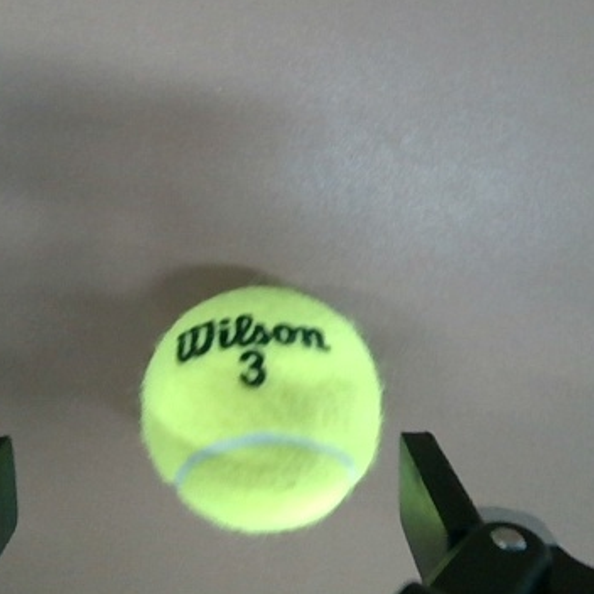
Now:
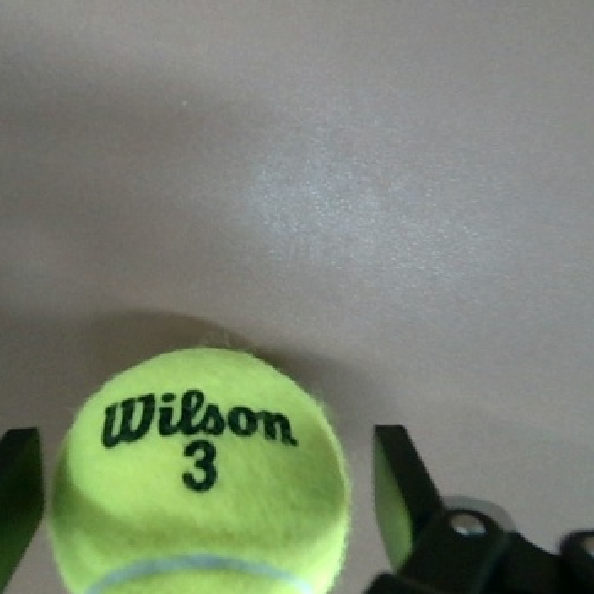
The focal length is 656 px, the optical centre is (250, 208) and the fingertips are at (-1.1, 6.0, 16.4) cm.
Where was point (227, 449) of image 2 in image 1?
[273, 354]
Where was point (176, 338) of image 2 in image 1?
[232, 282]
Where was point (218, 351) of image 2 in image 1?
[263, 287]
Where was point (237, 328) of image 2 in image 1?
[281, 272]
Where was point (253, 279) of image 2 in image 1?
[291, 231]
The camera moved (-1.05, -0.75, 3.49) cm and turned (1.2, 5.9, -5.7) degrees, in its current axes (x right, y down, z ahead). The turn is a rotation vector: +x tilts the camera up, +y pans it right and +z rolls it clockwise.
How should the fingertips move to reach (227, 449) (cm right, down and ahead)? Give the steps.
Match in image 1: (273, 354)
Lens distortion: small
Corrected for the turn = (273, 354) rotated by (-1.2, -5.9, 5.7) degrees = (190, 367)
Disparity in y = 367 - 449 = -82 px
Pixels from centre = 367 - 208 = 159 px
Depth = (focal length · move down - pixels from centre · move ahead) / disparity = (656 · (-0.75) - 159 · 3.49) / (-82) = (-492 - 554.91) / (-82) = -1046.91 / (-82) = 12.8 cm
Right of the camera = (x - centre x) · depth / focal length = (227 - 250) · 12.8 / 656 = -0.4 cm
Down from the camera = (y - centre y) · depth / focal length = (449 - 208) · 12.8 / 656 = 4.7 cm
Offset = (right, down, depth) - fingertips = (-0.4, 4.7, 12.8) - (-1.1, 6.0, 16.4) = (0.7, -1.3, -3.6) cm
If I closed now, would that point be between the fingertips? maybe
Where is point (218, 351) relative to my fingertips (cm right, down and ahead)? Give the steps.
Match in image 1: (263, 287)
Lens distortion: small
Corrected for the turn = (263, 287) rotated by (-1.2, -5.9, 5.7) degrees = (187, 299)
Disparity in y = 299 - 351 = -52 px
Pixels from centre = 299 - 208 = 91 px
Depth = (focal length · move down - pixels from centre · move ahead) / disparity = (656 · (-0.75) - 91 · 3.49) / (-52) = (-492 - 317.59) / (-52) = -809.59 / (-52) = 15.6 cm
Right of the camera = (x - centre x) · depth / focal length = (218 - 250) · 15.6 / 656 = -0.8 cm
Down from the camera = (y - centre y) · depth / focal length = (351 - 208) · 15.6 / 656 = 3.4 cm
Offset = (right, down, depth) - fingertips = (-0.8, 3.4, 15.6) - (-1.1, 6.0, 16.4) = (0.3, -2.6, -0.8) cm
If I closed now, would that point be between the fingertips? no
